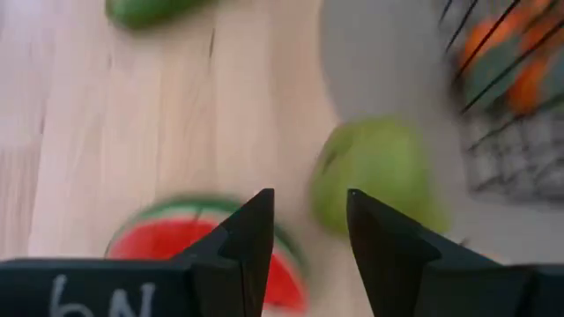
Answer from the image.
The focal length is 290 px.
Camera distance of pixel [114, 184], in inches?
Around 8.4 in
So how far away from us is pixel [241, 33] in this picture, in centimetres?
Around 24.7 cm
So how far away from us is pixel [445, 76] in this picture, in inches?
Around 9.5 in
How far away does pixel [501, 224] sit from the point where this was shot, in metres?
Around 0.212 m
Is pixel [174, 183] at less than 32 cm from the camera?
Yes
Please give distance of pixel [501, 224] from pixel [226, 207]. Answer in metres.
Around 0.203 m
